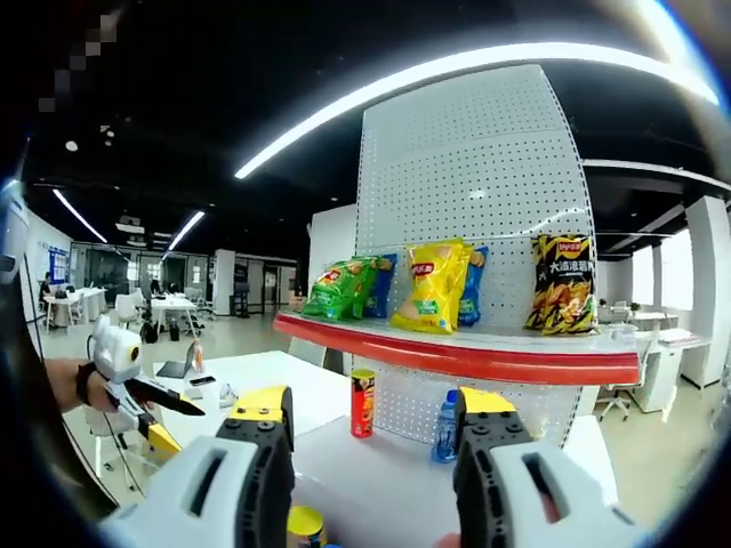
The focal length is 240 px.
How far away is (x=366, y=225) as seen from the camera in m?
0.776

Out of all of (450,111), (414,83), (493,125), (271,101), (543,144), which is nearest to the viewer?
(543,144)

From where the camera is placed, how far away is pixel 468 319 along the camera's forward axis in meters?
0.504

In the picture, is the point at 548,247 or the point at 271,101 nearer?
the point at 548,247

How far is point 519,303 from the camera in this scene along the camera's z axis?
0.489m

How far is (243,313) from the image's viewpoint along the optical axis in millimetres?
6808

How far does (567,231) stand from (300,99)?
2382 millimetres

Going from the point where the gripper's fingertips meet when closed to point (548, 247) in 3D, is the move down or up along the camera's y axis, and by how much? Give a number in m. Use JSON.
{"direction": "up", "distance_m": 0.109}

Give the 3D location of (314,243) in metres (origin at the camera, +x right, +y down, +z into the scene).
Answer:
(-0.970, -0.487, 3.700)

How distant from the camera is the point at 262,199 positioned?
362.4 centimetres

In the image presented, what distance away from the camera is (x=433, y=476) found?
40.8 cm

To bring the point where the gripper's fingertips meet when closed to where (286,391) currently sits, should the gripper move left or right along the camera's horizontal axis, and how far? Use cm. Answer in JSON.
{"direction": "left", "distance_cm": 5.3}

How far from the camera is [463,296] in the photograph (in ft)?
1.654

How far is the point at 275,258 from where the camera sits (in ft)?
22.141

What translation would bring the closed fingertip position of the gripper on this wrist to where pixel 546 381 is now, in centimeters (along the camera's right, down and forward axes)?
(18.8, 7.0, 8.1)

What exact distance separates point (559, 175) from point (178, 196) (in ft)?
15.258

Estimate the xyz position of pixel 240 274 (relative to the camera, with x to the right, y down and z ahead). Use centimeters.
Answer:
(-432.8, 0.2, 682.0)

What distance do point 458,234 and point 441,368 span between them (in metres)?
0.398

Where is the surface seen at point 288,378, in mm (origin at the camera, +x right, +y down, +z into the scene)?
(-566, 672, 1379)

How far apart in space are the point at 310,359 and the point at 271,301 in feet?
18.320

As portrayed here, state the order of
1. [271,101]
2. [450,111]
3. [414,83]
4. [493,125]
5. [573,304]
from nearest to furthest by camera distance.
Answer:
1. [573,304]
2. [493,125]
3. [450,111]
4. [414,83]
5. [271,101]

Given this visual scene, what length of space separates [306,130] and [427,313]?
5.970 ft

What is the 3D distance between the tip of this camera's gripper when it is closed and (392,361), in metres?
0.220

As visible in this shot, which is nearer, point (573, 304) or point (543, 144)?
point (573, 304)

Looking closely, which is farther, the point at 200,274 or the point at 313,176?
the point at 200,274

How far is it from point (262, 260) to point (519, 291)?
24.309 feet

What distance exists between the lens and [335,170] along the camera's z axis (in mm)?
2970
